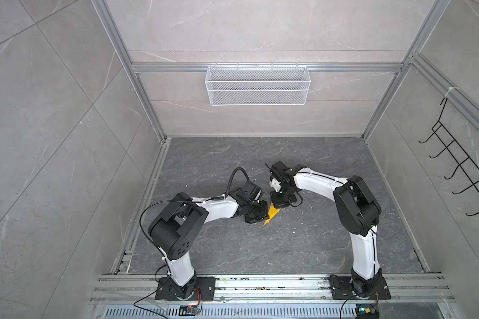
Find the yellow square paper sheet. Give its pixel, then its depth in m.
(273, 211), 0.937 m
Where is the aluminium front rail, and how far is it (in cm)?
(139, 289), 76.1 cm
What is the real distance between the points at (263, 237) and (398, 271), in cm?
51.2
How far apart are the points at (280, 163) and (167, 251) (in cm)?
50.0
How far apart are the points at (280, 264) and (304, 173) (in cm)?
37.4
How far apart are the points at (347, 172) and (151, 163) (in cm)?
104.4
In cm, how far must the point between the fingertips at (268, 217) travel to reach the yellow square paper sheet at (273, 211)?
4.0
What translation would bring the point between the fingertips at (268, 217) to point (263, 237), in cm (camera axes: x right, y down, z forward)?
-2.6, 7.1, -3.8
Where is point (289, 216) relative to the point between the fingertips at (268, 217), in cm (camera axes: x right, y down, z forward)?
9.0, 0.1, 1.9
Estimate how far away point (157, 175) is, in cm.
108.4
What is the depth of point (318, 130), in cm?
126.5
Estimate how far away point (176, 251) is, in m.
0.470
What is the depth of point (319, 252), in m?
0.831
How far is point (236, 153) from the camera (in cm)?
115.7
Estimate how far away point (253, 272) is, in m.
0.787
